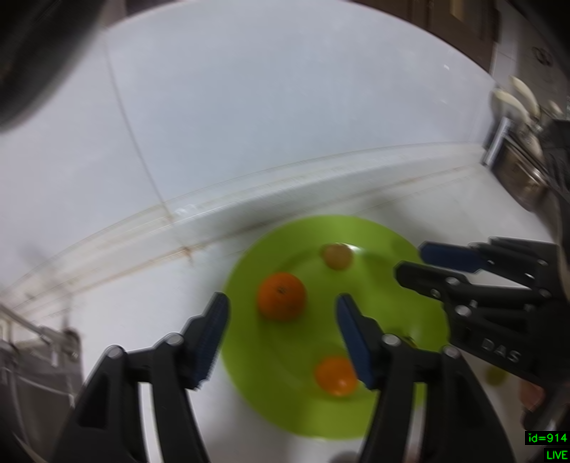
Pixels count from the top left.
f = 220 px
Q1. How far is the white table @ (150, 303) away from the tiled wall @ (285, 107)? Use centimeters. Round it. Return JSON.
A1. {"estimate_cm": 24}

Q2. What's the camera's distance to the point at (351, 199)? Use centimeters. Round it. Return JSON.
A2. {"estimate_cm": 28}

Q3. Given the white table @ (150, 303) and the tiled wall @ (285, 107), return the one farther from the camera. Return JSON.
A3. {"estimate": "white table"}

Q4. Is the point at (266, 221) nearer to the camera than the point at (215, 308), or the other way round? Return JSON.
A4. {"estimate": "point at (215, 308)"}

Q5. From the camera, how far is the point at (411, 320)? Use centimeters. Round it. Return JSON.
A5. {"estimate_cm": 17}

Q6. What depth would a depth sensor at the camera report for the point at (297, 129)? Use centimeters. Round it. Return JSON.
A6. {"estimate_cm": 19}

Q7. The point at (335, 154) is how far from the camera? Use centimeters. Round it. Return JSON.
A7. {"estimate_cm": 24}

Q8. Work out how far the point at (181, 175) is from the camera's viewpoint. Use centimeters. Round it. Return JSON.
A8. {"estimate_cm": 18}

